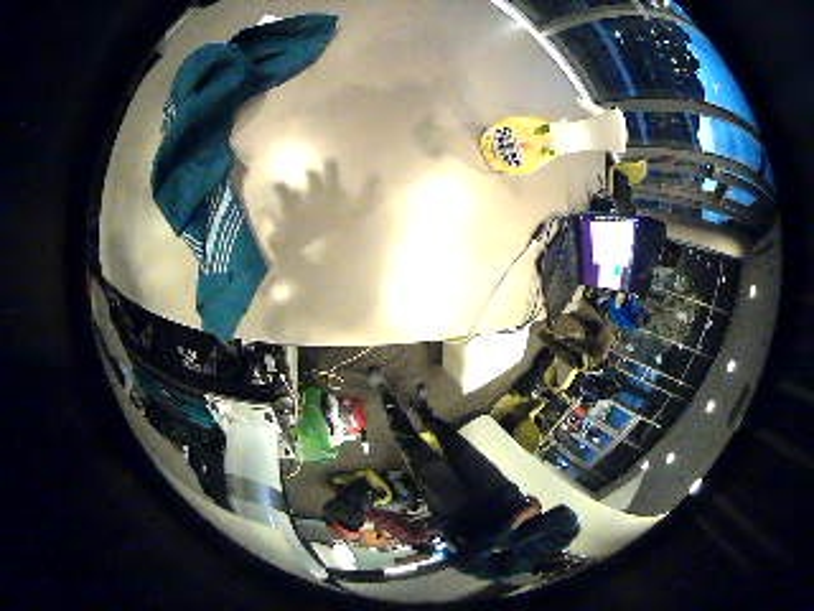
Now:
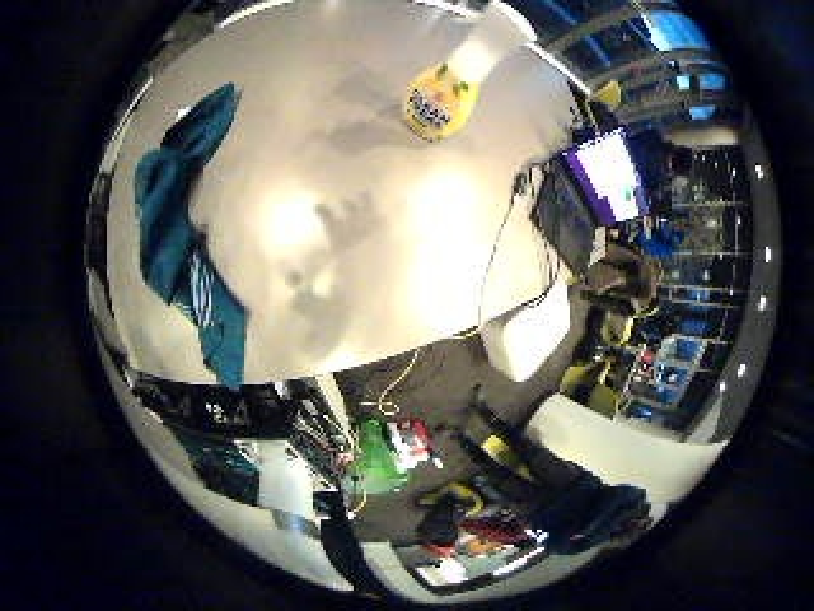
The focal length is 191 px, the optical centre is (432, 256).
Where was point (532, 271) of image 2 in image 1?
[521, 307]
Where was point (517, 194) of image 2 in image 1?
[535, 239]
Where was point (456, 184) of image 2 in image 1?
[494, 214]
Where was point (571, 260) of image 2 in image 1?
[550, 306]
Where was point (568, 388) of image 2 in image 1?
[499, 413]
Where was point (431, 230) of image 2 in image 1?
[461, 246]
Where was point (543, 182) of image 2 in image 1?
[555, 234]
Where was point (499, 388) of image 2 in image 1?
[441, 393]
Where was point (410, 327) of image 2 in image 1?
[414, 324]
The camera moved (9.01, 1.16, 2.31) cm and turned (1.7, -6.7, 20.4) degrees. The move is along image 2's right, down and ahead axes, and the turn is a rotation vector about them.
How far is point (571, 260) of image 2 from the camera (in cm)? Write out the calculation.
Match in image 1: (550, 306)
Lens distortion: too large to triangulate
Depth ≈ 49.9 cm
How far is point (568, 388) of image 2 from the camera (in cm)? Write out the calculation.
Match in image 1: (499, 413)
Lens distortion: too large to triangulate
Depth ≈ 186.9 cm
